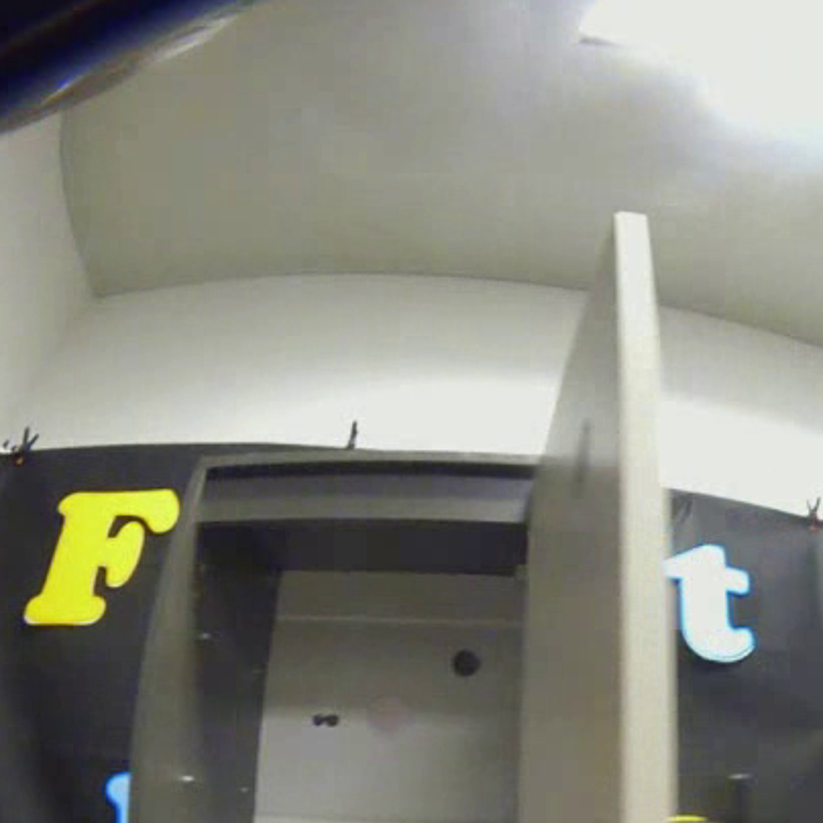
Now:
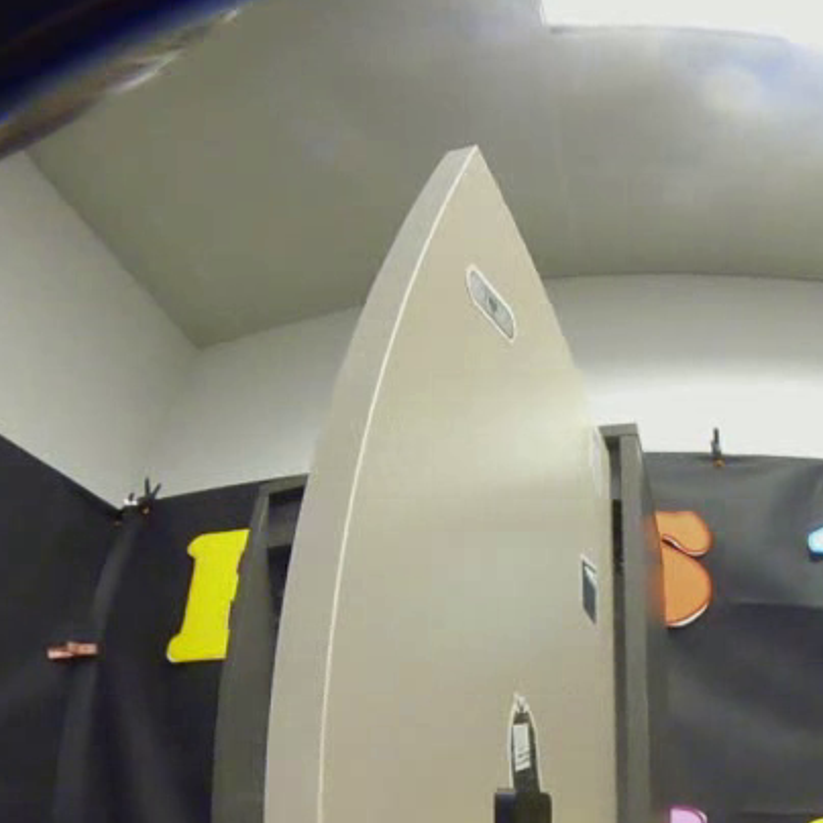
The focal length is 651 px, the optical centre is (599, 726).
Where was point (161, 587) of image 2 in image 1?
[26, 544]
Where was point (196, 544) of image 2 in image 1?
[68, 503]
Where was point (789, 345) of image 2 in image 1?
[663, 375]
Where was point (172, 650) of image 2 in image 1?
[30, 612]
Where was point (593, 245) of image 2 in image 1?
[503, 251]
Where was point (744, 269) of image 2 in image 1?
hidden
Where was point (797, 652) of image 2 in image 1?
hidden
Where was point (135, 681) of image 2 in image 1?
out of view
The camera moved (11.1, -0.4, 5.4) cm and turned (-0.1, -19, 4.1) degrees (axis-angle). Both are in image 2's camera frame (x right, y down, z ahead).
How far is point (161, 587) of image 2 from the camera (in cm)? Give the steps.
Same point in image 1: (26, 544)
Lens distortion: too large to triangulate
Estimated depth ≈ 105.0 cm
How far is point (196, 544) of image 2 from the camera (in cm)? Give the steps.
Same point in image 1: (68, 503)
Lens distortion: too large to triangulate
Estimated depth ≈ 107.0 cm
